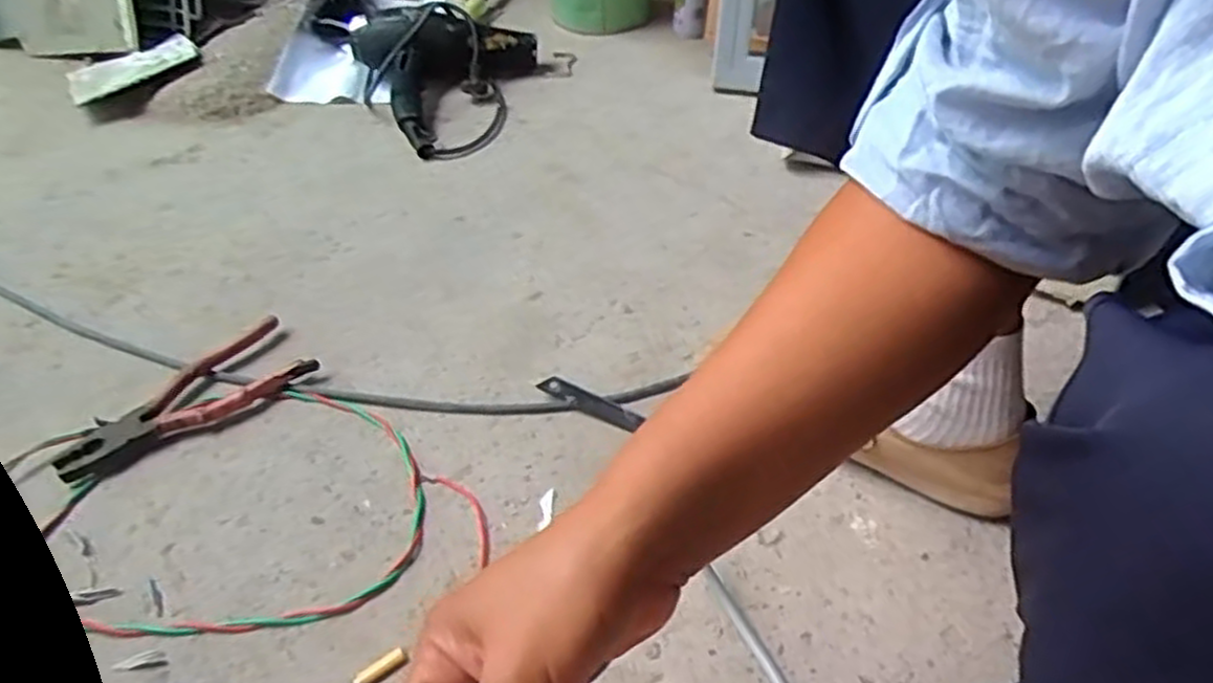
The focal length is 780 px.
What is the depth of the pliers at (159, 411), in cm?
63.2
